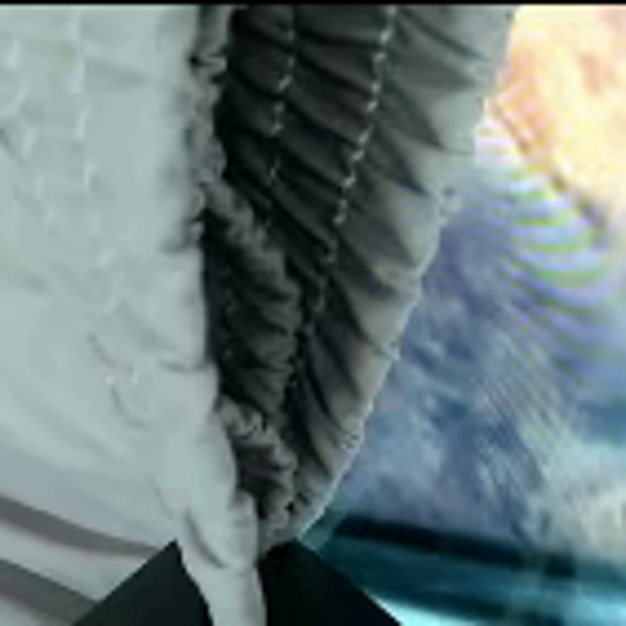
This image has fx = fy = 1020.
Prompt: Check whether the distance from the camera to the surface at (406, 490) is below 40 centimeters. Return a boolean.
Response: true

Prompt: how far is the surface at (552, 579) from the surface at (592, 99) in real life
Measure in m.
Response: 0.119 meters

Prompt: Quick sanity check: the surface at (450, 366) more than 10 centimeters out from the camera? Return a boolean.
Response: true

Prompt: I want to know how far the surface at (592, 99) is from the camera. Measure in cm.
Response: 19.2 centimeters

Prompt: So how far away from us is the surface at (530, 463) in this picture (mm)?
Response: 236 millimeters

